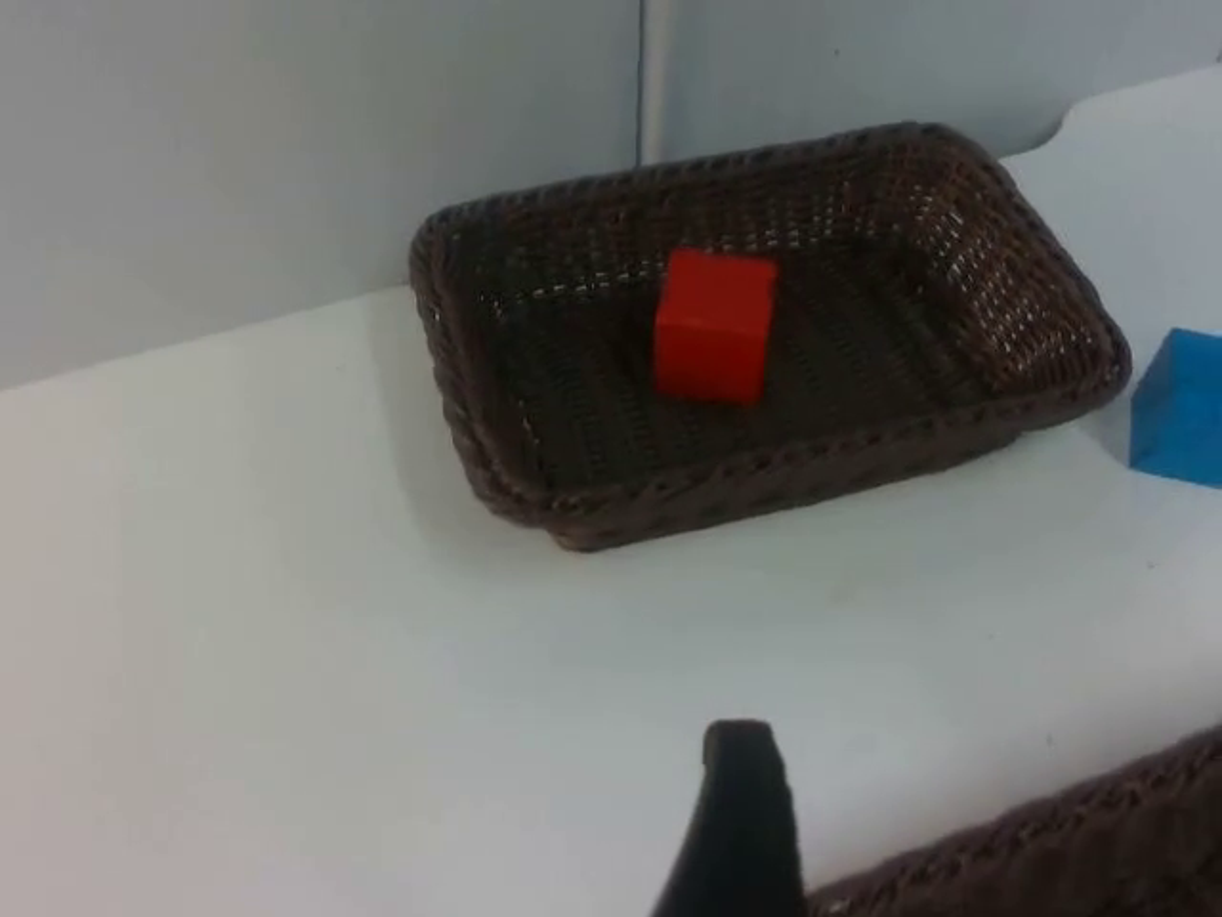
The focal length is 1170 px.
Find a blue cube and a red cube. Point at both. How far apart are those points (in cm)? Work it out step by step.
Blue cube: at (1177, 400), depth: about 52.3 cm
Red cube: at (715, 314), depth: about 52.0 cm
Offset in the image plane: about 20.8 cm
Depth offset = 52.3 - 52.0 = 0.3 cm
Straight-line distance = sqrt(offset in the image plane^2 + depth offset^2) = sqrt(20.8^2 + 0.3^2) = 20.8 cm
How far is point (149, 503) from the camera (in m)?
0.543
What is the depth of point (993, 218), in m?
0.574
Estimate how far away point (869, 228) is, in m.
0.618
